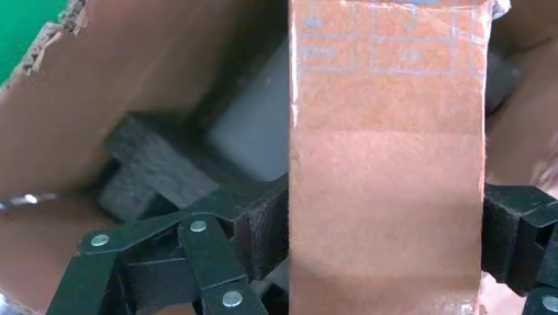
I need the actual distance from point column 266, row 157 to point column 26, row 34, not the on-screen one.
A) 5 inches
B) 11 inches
B
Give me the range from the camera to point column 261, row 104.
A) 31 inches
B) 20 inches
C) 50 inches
B
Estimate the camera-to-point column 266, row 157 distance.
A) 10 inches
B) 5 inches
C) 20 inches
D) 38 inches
C
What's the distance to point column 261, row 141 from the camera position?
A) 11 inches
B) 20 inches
B
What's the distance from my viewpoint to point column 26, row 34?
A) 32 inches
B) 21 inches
B
